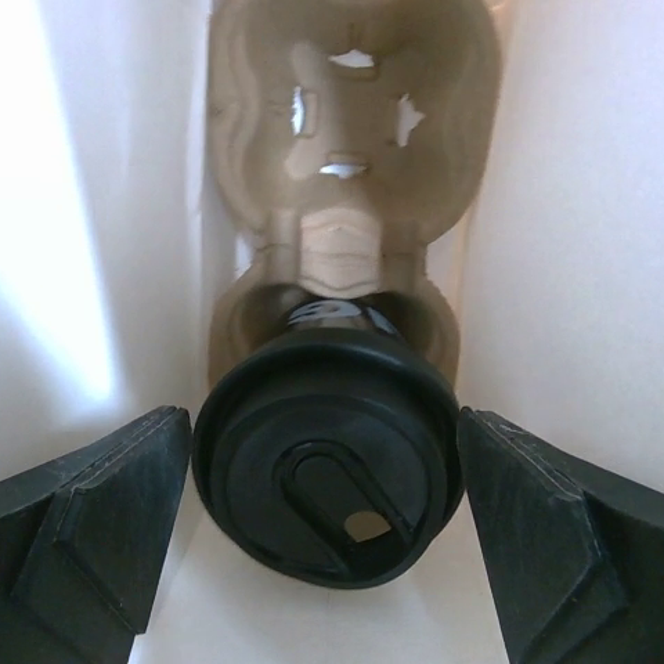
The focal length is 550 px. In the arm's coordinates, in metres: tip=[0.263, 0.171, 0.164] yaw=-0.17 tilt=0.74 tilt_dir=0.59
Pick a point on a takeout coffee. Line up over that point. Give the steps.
Takeout coffee: pixel (325, 477)
Spot straight below the gripper: (314, 398)
Offset right in the picture ≈ -0.009 m, ignoring height (the point only appears right of the landing spot because of the viewpoint)
Offset up in the picture ≈ -0.010 m
Picture right, in the arm's axes = (cos(yaw), sin(yaw)) = (cos(-0.17), sin(-0.17)) = (0.986, -0.169)
Picture up, in the arm's axes = (-sin(yaw), cos(yaw)) = (0.169, 0.986)
Move = offset right · picture right + offset up · picture up = -0.009 · (0.986, -0.169) + (-0.010) · (0.169, 0.986) = (-0.011, -0.008) m
Target = tip + move = (0.263, 0.171) + (-0.011, -0.008) = (0.252, 0.163) m
Length of the move = √((-0.011)² + (-0.008)²) = 0.014 m
Lined up to begin with (within 0.02 m)? 0.014 < 0.02, so yes
